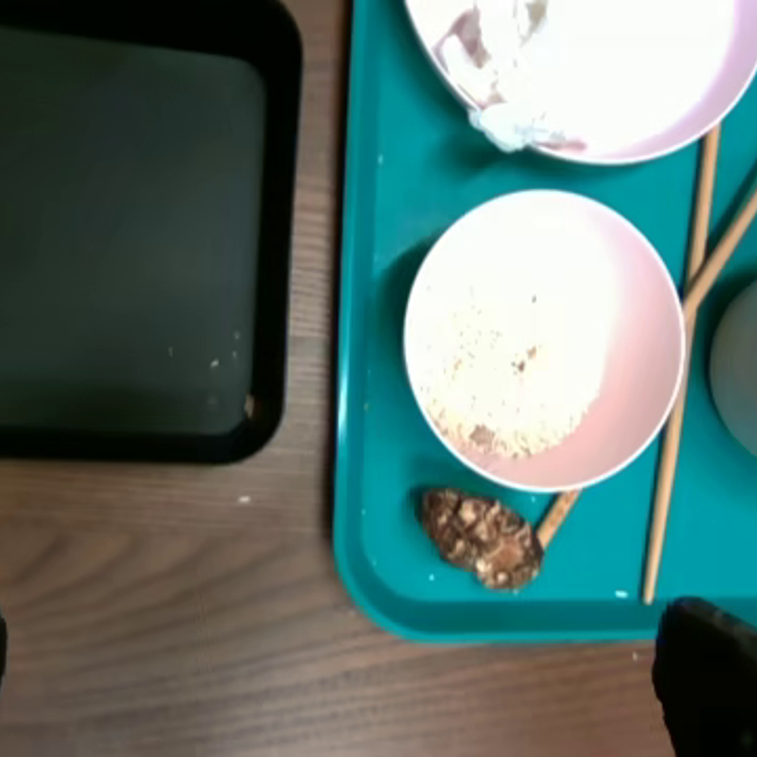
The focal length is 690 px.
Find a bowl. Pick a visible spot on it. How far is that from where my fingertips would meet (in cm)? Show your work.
Where the fingertips would meet: pixel (325, 621), depth ≈ 9.5 cm
Bowl: pixel (537, 219), depth ≈ 28.2 cm
Forward = object depth - fingertip depth = 28.2 - 9.5 = 18.7 cm
Right of the fingertips ≈ 8.6 cm
Down from the fingertips ≈ -10.0 cm
Distance = sqrt(forward^2 + right^2 + down^2) = sqrt(18.7^2 + 8.6^2 + (-10.0)^2) = 22.9 cm
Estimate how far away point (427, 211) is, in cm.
31.2
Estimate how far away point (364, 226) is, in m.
0.30
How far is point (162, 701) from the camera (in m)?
0.29
